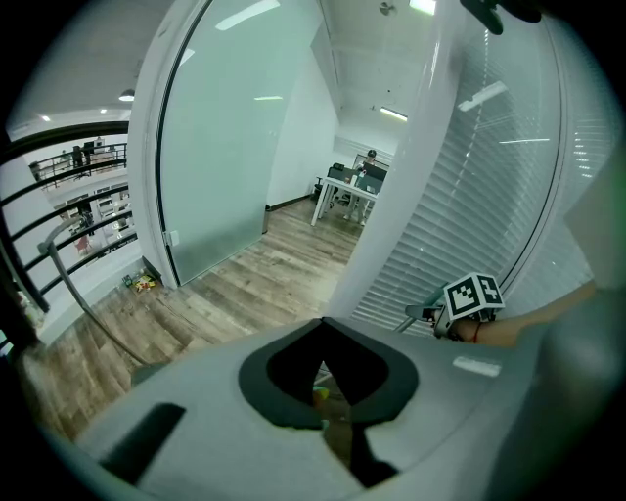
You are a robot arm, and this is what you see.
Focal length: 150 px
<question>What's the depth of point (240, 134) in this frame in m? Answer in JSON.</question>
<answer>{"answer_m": 0.737}</answer>
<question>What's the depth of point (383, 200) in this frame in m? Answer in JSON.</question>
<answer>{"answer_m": 0.260}</answer>
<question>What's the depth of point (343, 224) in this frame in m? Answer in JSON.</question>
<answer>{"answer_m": 2.807}</answer>
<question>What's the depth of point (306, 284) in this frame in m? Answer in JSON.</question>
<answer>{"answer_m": 1.178}</answer>
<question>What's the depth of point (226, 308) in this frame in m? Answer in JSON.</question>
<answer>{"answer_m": 0.773}</answer>
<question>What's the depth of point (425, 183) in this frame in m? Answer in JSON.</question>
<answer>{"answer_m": 0.221}</answer>
